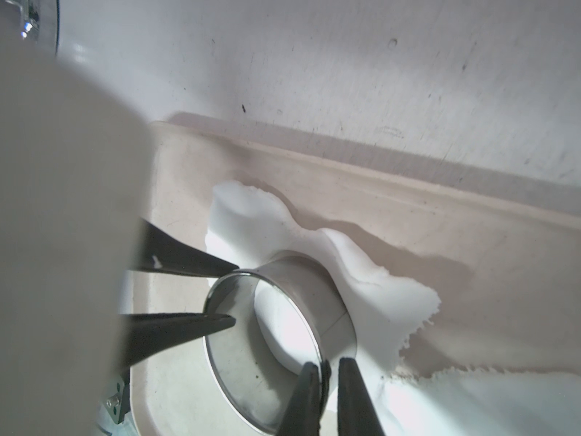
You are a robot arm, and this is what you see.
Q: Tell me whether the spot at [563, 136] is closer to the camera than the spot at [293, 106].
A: yes
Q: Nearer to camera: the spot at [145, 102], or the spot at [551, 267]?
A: It's the spot at [551, 267].
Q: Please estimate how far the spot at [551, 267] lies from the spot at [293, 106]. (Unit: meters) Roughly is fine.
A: Best guess: 0.12 m.
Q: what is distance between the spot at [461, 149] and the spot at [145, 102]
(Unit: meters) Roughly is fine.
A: I get 0.22 m.
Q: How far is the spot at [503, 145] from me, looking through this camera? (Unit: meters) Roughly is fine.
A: Estimated at 0.08 m.
